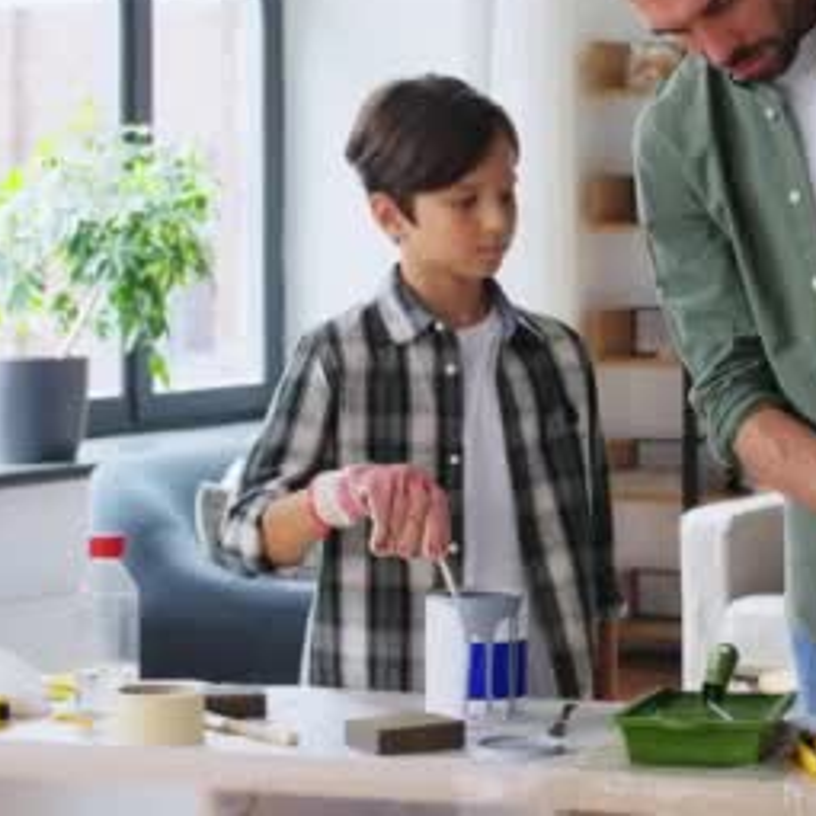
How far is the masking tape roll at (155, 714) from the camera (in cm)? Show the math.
Edges: (106, 713), (204, 715)
Physical size ~ 9.1 cm
Apparent size = sqrt((204 - 106)**2 + (715 - 713)**2) = 98 px
Focal length ~ 2770 px
Distance from the camera = focal length * physical size / apparent size = 2770 * 9.1 / 98 = 257.2 cm
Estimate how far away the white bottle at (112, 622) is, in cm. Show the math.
Edges: (101, 531), (101, 705)
Physical size ~ 18.0 cm
Apparent size = 705 - 531 = 174 px
Distance from the camera = focal length * physical size / apparent size = 2770 * 18.0 / 174 = 286.6 cm
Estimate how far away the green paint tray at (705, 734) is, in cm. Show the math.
Edges: (617, 726), (787, 729)
Physical size ~ 14.7 cm
Apparent size = sqrt((787 - 617)**2 + (729 - 726)**2) = 170 px
Distance from the camera = focal length * physical size / apparent size = 2770 * 14.7 / 170 = 239.5 cm
